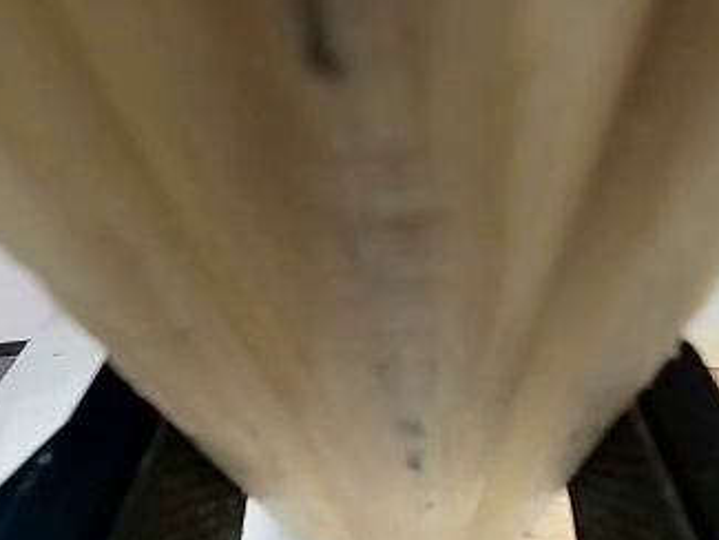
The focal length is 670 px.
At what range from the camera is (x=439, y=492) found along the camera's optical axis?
7.5 cm

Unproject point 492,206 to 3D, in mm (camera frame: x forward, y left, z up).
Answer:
(50, -10, 5)

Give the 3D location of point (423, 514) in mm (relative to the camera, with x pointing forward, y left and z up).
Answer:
(80, -8, -29)

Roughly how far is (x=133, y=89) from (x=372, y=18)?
0.055 feet

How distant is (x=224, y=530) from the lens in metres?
0.080

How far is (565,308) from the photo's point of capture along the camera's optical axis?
57 millimetres

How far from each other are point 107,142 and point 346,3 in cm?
2.0

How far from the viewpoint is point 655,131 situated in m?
0.045

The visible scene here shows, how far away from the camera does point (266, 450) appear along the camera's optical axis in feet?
0.232

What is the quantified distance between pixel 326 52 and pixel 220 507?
55 millimetres

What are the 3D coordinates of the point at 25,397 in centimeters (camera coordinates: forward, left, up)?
(35.9, 16.7, -6.4)

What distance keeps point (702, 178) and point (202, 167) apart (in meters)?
0.037

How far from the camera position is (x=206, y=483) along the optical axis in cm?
7.4

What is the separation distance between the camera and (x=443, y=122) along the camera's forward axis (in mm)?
45

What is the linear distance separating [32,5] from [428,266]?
0.105 ft

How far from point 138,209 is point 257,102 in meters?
0.014

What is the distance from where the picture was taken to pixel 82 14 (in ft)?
0.145

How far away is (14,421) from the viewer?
1.119 ft
